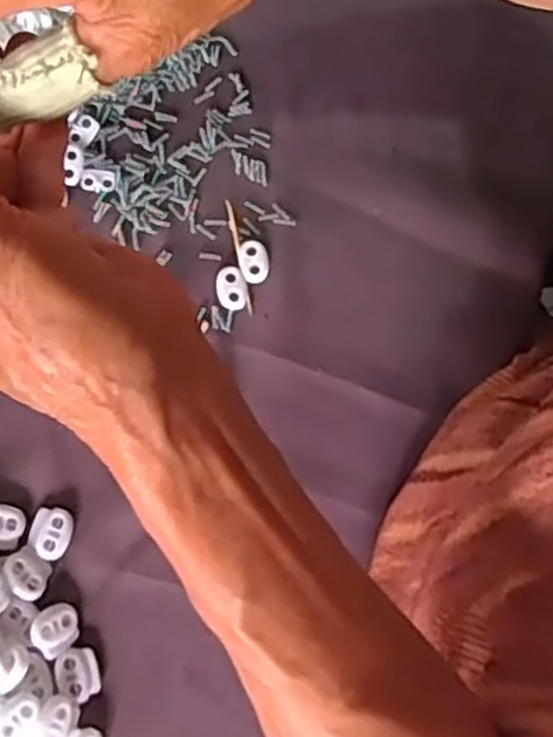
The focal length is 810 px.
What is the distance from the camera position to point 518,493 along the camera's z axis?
340 millimetres

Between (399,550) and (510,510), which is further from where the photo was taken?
(399,550)

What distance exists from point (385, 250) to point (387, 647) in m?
0.220

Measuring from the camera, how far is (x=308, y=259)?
0.436 m

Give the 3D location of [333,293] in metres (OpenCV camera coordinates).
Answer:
(0.029, -0.043, 0.437)

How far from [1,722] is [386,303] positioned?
0.265 meters

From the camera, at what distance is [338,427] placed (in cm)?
43.0

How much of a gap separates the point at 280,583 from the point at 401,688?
0.055 metres

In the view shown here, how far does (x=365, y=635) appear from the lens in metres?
0.274

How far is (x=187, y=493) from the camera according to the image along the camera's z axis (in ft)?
0.761

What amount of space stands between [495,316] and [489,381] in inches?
1.41

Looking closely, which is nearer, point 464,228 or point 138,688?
point 138,688

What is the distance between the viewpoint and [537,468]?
0.331 m

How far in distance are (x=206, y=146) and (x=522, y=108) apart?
0.582 feet

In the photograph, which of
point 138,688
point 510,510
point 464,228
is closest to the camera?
point 510,510

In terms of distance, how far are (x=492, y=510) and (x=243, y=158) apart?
213 millimetres

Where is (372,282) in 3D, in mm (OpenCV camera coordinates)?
(49, -49, 441)

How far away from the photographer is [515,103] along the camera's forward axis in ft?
1.496

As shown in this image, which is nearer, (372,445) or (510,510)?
(510,510)

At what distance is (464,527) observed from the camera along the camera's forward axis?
1.167 ft

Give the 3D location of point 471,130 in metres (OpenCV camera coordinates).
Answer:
(0.108, -0.135, 0.454)

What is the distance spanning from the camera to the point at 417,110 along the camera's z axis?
453 millimetres

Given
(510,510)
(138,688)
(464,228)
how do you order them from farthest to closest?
(464,228), (138,688), (510,510)
